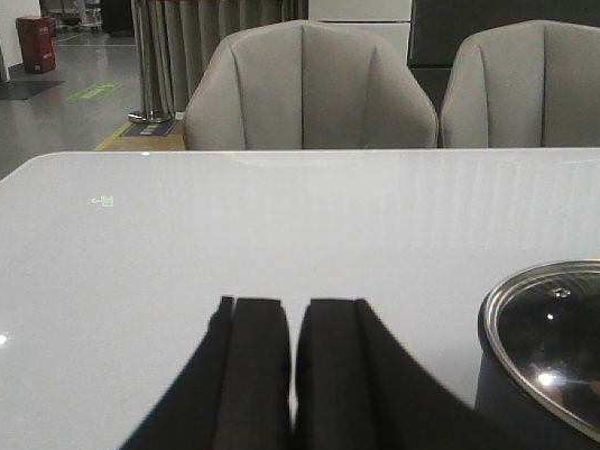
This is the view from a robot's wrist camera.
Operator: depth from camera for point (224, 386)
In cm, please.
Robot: 8.6 cm
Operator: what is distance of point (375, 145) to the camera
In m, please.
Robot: 1.104 m
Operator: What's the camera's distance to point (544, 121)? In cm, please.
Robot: 116.2 cm
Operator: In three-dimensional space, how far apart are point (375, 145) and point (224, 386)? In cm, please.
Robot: 104.7 cm
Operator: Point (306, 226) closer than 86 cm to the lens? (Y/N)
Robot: Y
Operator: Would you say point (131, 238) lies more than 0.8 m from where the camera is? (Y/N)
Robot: N
